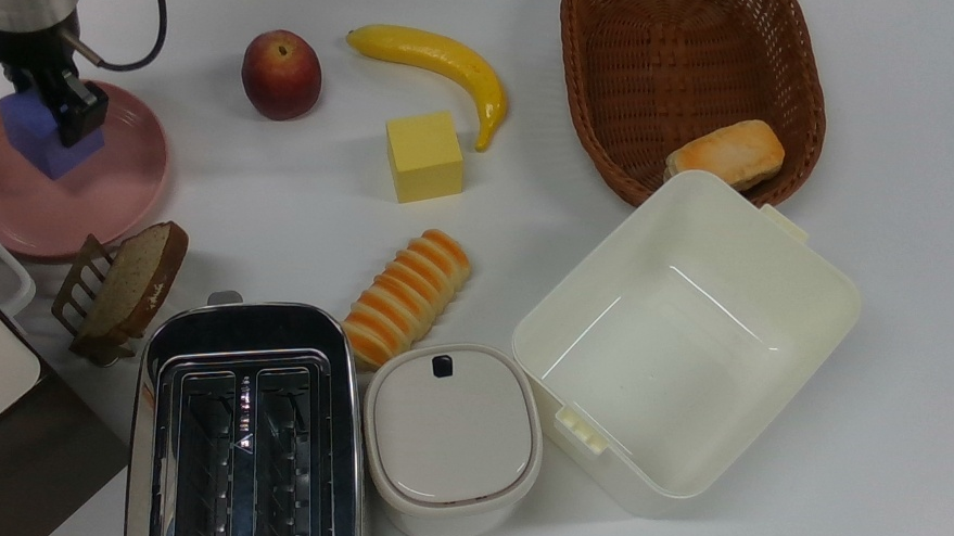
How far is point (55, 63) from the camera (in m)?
0.756
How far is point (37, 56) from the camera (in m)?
0.738
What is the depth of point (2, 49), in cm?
72.9
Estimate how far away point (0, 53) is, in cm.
73.5
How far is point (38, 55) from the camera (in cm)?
73.7
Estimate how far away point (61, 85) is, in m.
0.775
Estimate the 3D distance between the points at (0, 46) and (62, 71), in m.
0.053
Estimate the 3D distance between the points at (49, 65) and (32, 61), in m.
0.014
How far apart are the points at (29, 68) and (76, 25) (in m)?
0.049
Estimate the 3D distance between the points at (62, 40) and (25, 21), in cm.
5.1
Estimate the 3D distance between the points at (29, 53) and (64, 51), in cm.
2.8
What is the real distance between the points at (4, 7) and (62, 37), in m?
0.067
